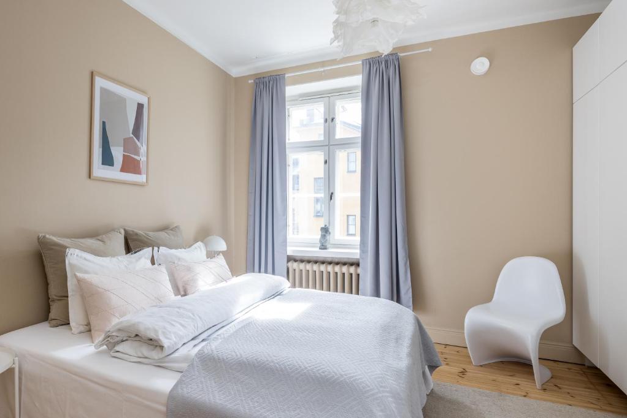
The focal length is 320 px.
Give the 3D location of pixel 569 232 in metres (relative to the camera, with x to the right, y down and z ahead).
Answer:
(2.05, 0.19, 2.60)

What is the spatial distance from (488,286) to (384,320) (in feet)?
5.04

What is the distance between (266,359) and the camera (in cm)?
132

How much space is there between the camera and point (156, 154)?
2758 millimetres

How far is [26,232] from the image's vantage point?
6.12 feet

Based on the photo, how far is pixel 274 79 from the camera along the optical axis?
351 centimetres

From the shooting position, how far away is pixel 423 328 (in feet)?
6.90

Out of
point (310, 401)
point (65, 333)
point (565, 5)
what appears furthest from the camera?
point (565, 5)

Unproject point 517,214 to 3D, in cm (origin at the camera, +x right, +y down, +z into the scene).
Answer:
(172, 5, 274)

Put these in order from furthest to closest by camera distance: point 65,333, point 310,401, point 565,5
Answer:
point 565,5 → point 65,333 → point 310,401

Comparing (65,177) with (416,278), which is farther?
(416,278)

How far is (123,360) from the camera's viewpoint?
146cm

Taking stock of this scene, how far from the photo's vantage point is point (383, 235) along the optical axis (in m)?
2.99

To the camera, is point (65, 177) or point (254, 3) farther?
point (254, 3)

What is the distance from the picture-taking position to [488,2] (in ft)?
8.39

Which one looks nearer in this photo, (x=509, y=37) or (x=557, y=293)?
(x=557, y=293)

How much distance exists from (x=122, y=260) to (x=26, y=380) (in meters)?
0.71

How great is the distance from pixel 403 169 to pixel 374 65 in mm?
1035

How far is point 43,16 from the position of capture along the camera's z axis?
1944 mm

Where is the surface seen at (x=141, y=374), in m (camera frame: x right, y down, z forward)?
(-0.72, 0.69, 1.35)

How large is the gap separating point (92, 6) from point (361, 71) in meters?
2.24

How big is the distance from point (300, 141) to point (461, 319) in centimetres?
243

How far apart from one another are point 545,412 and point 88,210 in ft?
10.3
